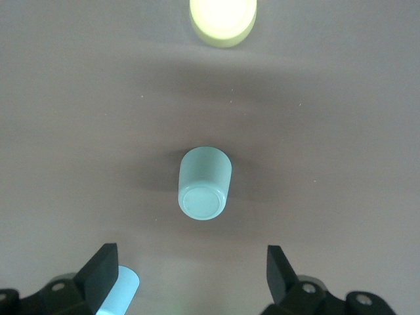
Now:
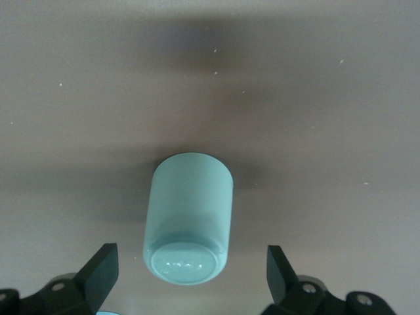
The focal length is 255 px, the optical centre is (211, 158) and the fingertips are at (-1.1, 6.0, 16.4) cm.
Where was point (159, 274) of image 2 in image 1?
[186, 209]
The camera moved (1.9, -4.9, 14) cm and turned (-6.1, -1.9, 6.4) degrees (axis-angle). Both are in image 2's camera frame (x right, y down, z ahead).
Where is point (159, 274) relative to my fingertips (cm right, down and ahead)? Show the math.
In image 1: (186, 209)
Lens distortion: small
Without the rotation = (186, 209) rotated by (6.1, 1.9, -6.4) degrees = (199, 183)
Parallax in y = 183 - 274 = -91 px
Pixels from centre = 183 - 158 = 25 px
Depth = (focal length × move down - pixels from centre × move ahead) / parallax = (255 × (-4.9) - 25 × 14) / (-91) = (-1249.5 - 350) / (-91) = -1599.5 / (-91) = 17.6 cm
Right of the camera = (x - centre x) × depth / focal length = (159 - 211) × 17.6 / 255 = -3.6 cm
Down from the camera = (y - centre y) × depth / focal length = (274 - 158) × 17.6 / 255 = 8.0 cm
From the fingertips = (right, down, depth) - fingertips = (-3.6, 8.0, 17.6) - (-1.1, 6.0, 16.4) = (-2.5, 2.0, 1.2) cm
Between the fingers? no
